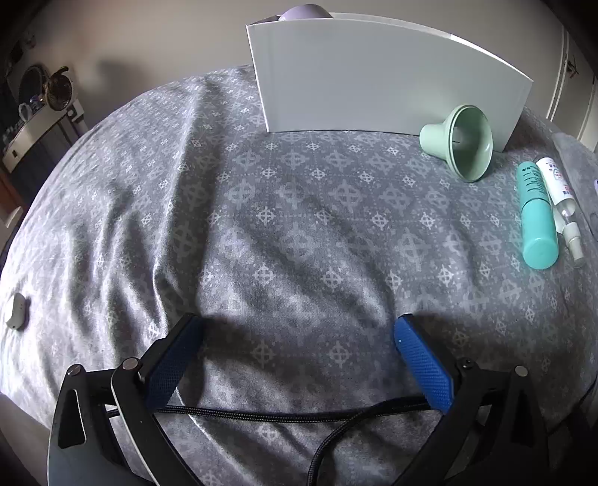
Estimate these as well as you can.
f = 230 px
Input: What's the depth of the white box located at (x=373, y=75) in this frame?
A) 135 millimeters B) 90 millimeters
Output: A
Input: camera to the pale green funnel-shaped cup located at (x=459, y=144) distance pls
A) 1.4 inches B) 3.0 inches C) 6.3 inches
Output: C
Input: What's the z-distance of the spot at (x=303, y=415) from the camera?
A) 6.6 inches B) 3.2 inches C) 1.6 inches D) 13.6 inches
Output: B
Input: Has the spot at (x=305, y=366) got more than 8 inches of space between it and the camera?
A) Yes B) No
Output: B
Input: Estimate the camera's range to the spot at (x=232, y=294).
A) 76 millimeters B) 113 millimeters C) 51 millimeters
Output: B
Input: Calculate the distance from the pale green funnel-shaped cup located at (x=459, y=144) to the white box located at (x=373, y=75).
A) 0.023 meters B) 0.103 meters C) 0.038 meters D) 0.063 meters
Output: B
